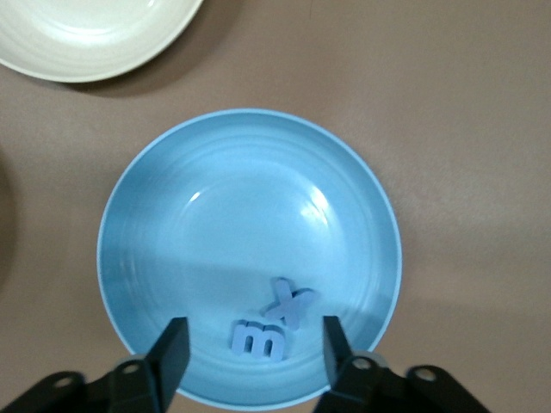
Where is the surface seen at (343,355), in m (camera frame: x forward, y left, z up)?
(0.120, -0.024, -0.054)

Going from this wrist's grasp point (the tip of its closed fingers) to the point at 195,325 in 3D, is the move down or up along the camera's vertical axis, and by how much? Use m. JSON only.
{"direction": "down", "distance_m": 0.025}

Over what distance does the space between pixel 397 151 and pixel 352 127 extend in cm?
3.6

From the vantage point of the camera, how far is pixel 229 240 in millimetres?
238

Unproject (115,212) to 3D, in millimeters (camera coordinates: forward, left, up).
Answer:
(219, 107, -3)

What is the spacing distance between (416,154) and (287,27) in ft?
0.420

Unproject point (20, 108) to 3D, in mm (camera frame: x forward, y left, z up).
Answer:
(243, 189, 73)

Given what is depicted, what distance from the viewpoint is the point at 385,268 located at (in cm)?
21.9

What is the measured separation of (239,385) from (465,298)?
173mm

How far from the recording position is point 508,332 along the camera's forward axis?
0.786ft

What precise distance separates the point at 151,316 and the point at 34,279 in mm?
99

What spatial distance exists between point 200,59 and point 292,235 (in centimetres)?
14.1

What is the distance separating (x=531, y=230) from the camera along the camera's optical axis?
9.24 inches

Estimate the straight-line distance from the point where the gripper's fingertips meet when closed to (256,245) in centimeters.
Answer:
8.0

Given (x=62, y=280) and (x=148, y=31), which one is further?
(x=62, y=280)

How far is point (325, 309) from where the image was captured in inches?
9.32

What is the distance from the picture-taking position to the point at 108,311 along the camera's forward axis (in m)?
0.218

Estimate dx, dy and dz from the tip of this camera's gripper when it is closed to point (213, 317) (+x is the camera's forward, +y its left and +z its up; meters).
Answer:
(0.076, 0.035, -0.020)

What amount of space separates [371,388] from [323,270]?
0.138 metres

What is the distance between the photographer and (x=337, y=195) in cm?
22.8

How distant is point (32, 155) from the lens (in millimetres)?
244

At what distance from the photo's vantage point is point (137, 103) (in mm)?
239

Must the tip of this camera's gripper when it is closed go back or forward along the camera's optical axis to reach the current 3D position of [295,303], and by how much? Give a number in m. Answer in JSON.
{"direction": "forward", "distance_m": 0.073}
